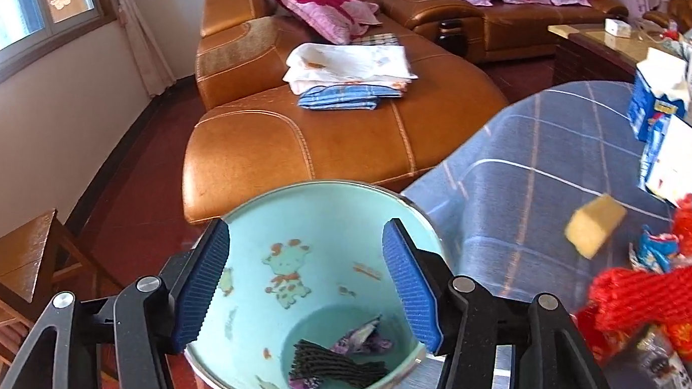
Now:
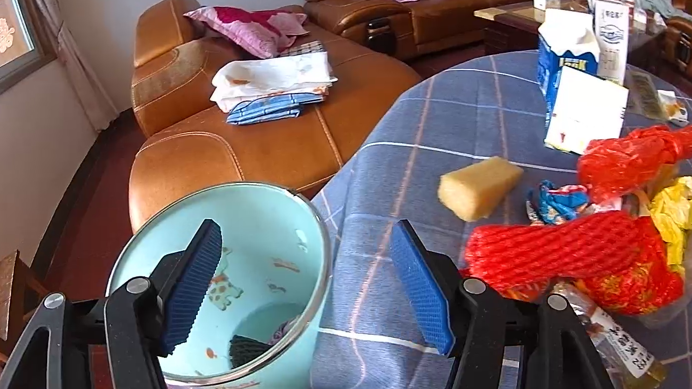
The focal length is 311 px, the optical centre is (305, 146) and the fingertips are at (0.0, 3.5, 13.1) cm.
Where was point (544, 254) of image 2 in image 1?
[656, 300]
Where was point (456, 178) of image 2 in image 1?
[587, 214]
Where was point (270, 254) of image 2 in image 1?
[353, 258]
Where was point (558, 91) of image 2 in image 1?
[664, 138]
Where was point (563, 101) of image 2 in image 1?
[667, 149]
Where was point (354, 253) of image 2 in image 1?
[482, 280]
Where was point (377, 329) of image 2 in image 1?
[506, 364]
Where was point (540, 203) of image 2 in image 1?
[641, 246]
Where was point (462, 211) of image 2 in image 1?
[585, 247]
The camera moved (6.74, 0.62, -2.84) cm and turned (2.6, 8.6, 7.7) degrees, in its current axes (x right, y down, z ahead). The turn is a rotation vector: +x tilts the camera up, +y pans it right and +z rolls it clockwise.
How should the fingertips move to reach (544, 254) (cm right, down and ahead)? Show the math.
In image 1: (656, 300)
Lens distortion: too large to triangulate
Depth by eye ≈ 11.5 cm
Right of the camera ≈ 12.1 cm
Down from the camera ≈ 5.5 cm
Offset = (right, down, depth) - fingertips = (12.1, 5.5, 11.5) - (0.0, 3.5, 13.1) = (12.1, 2.0, -1.6) cm
Is that point where the fingertips would close? no
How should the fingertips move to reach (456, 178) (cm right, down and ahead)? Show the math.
In image 1: (587, 214)
Lens distortion: too large to triangulate
Depth by eye ≈ 18.7 cm
Right of the camera ≈ 10.0 cm
Down from the camera ≈ 2.1 cm
Offset = (right, down, depth) - fingertips = (10.0, 2.1, 18.7) - (0.0, 3.5, 13.1) = (10.0, -1.4, 5.6) cm
Is that point where the fingertips would close? no
